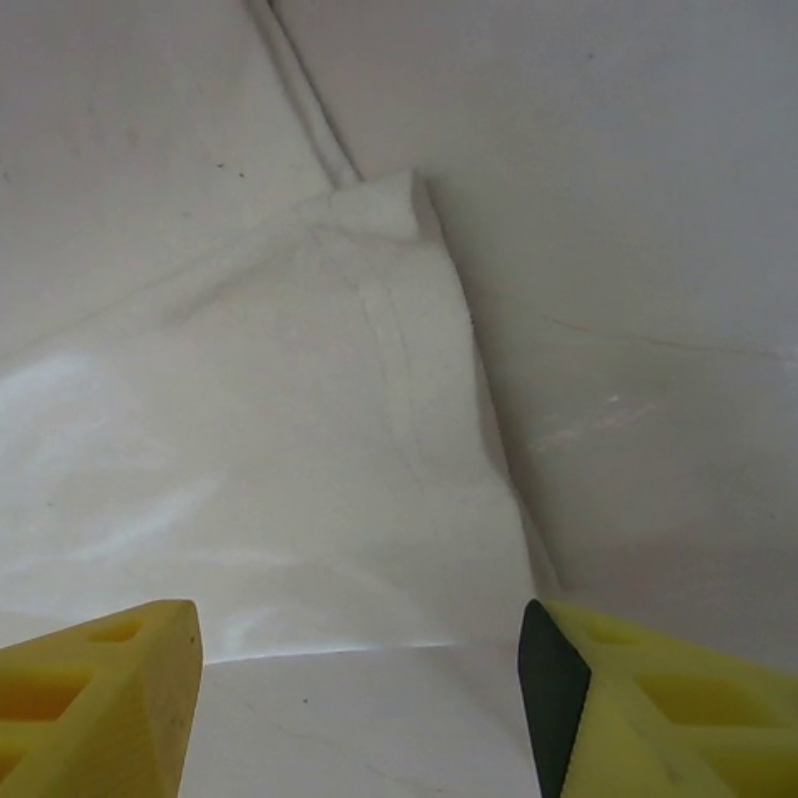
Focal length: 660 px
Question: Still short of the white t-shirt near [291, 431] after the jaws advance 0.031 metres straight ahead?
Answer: Yes

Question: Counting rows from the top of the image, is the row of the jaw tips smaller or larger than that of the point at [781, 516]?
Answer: Larger

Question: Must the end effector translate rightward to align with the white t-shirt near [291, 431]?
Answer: No

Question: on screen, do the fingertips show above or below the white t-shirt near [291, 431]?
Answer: Below

